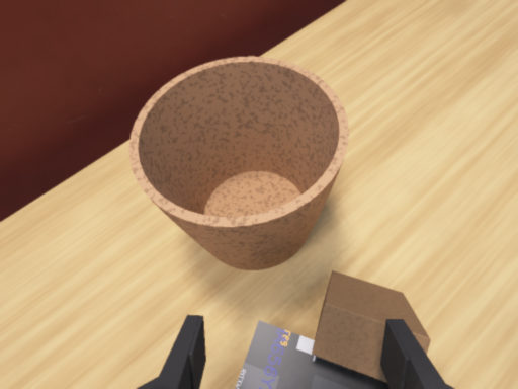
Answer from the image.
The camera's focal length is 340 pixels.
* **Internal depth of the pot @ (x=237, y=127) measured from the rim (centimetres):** 10 centimeters
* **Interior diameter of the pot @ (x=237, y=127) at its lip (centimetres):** 11 centimeters
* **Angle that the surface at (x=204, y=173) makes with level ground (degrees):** 81 deg
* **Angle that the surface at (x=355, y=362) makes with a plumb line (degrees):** 59 deg
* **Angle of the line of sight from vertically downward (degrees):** 31 deg
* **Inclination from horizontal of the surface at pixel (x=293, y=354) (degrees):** 0 deg
